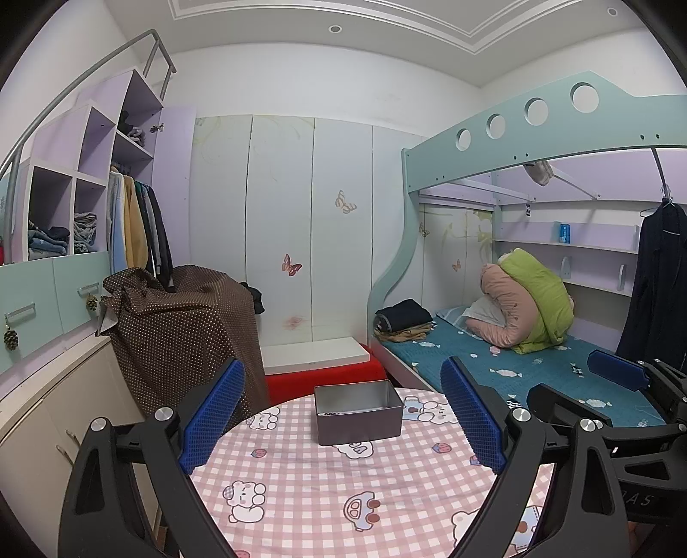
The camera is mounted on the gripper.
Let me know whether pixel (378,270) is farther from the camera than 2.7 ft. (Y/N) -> Y.
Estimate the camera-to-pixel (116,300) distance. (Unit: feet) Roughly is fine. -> About 2 ft.
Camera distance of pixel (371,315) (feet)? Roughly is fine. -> About 6 ft.
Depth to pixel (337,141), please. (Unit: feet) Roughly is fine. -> About 5 ft.
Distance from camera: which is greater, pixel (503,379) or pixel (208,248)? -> Pixel (208,248).
